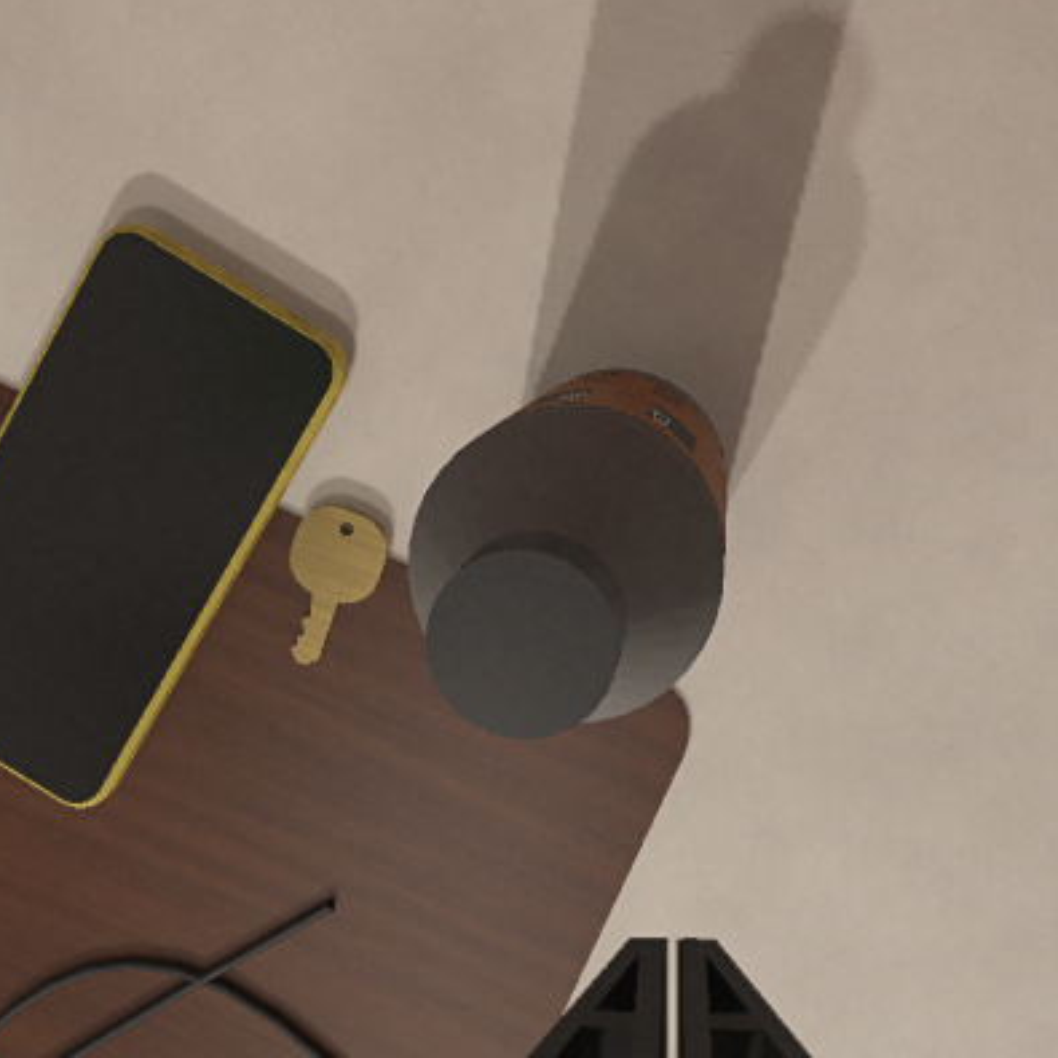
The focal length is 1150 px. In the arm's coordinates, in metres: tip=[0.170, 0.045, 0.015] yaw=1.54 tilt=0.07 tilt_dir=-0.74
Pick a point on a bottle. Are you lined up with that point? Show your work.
Bottle: pixel (582, 534)
Spot straight below the gripper: (700, 651)
Gap right in the image: about -0.019 m
Gap up in the image: about 0.028 m
Image right, in the arm's axes = (cos(yaw), sin(yaw)) = (cos(1.54), sin(1.54)) = (0.031, 1.000)
Image up, in the arm's axes = (-sin(yaw), cos(yaw)) = (-1.000, 0.031)
Move = gap right * image right + gap up * image up = -0.019 * (0.031, 1.000) + 0.028 * (-1.000, 0.031) = (-0.029, -0.018) m
Goal = tip + move = (0.170, 0.045) + (-0.029, -0.018) = (0.141, 0.027) m
Distance to move = sqrt((-0.029)^2 + (-0.018)^2) = 0.034 m
Lined up (within 0.02 m)? 0.034 >= 0.02, so no
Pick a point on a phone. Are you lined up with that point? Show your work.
Phone: pixel (111, 515)
Spot straight below the gripper: (700, 651)
Gap right in the image: about -0.169 m
Gap up in the image: about 0.004 m
Image right, in the arm's axes = (cos(yaw), sin(yaw)) = (cos(1.54), sin(1.54)) = (0.031, 1.000)
Image up, in the arm's axes = (-sin(yaw), cos(yaw)) = (-1.000, 0.031)
Move = gap right * image right + gap up * image up = -0.169 * (0.031, 1.000) + 0.004 * (-1.000, 0.031) = (-0.009, -0.169) m
Goal = tip + move = (0.170, 0.045) + (-0.009, -0.169) = (0.161, -0.124) m
Distance to move = sqrt((-0.009)^2 + (-0.169)^2) = 0.169 m
Lined up (within 0.02 m)? 0.169 >= 0.02, so no
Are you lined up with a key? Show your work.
Key: pixel (336, 569)
Spot straight below the gripper: (700, 651)
Gap right in the image: about -0.106 m
Gap up in the image: about -0.011 m, ignoring height (the point only appears above the landing spot because of the viewpoint)
Image right, in the arm's axes = (cos(yaw), sin(yaw)) = (cos(1.54), sin(1.54)) = (0.031, 1.000)
Image up, in the arm's axes = (-sin(yaw), cos(yaw)) = (-1.000, 0.031)
Move = gap right * image right + gap up * image up = -0.106 * (0.031, 1.000) + (-0.011) * (-1.000, 0.031) = (0.008, -0.106) m
Goal = tip + move = (0.170, 0.045) + (0.008, -0.106) = (0.178, -0.061) m
Distance to move = sqrt(0.008^2 + (-0.106)^2) = 0.106 m
Lined up (within 0.02 m)? 0.106 >= 0.02, so no
